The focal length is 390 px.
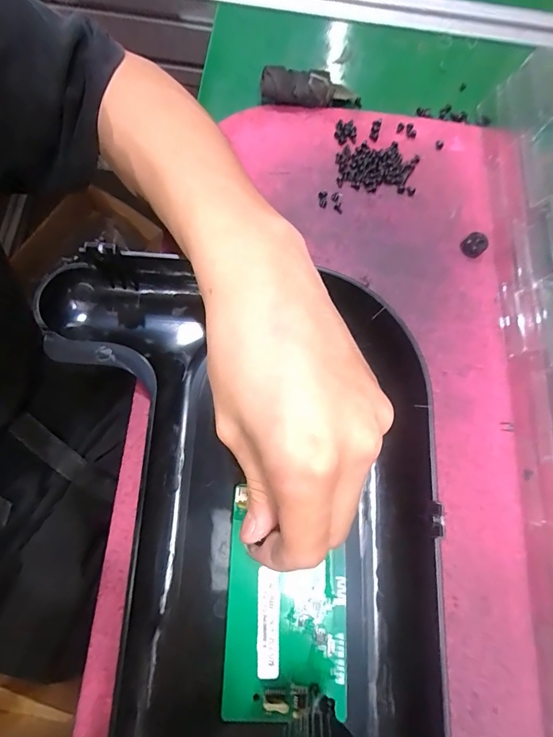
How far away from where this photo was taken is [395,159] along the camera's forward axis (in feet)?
0.896

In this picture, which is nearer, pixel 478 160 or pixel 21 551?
pixel 478 160

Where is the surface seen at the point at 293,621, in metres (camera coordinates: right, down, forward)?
(0.008, 0.128, 0.203)

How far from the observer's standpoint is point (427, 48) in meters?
0.310

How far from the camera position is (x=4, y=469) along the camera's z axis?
0.360 metres

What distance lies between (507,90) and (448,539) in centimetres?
30.3

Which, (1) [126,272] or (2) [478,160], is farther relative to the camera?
(2) [478,160]

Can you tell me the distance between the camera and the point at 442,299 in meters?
0.256

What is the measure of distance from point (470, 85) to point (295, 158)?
0.158 meters

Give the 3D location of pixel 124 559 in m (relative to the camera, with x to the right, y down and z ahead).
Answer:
(-0.080, 0.101, 0.210)

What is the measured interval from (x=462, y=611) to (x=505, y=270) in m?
0.205

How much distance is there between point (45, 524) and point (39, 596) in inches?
2.36

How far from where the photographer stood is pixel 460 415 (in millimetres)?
240

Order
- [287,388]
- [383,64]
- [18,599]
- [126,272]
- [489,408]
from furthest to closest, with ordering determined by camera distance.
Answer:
[18,599] → [383,64] → [489,408] → [126,272] → [287,388]

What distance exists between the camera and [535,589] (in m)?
0.219

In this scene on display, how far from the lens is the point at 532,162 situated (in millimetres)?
261

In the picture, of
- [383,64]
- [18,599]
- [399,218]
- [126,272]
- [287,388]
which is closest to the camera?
[287,388]

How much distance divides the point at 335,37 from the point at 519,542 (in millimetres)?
382

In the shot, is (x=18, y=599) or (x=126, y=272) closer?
(x=126, y=272)

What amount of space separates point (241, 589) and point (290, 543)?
0.080m

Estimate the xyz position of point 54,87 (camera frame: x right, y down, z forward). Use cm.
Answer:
(-12.8, -16.2, 22.2)

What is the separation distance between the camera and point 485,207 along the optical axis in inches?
10.71

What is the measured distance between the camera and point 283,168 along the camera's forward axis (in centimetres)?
26.5
